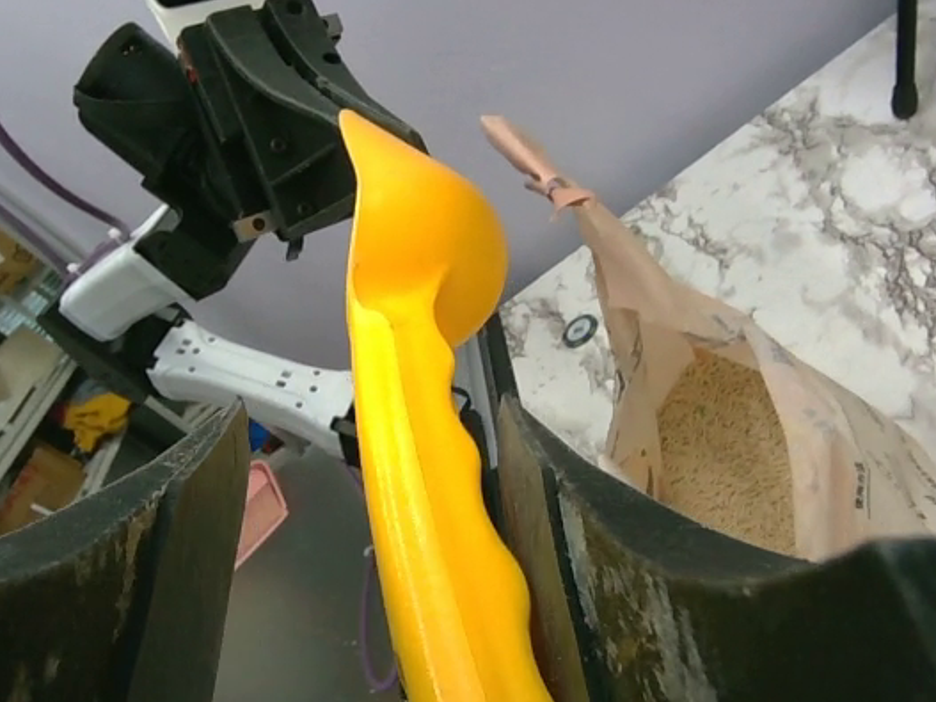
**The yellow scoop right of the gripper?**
Yes

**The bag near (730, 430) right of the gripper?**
Yes

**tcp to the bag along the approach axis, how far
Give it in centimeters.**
13.0

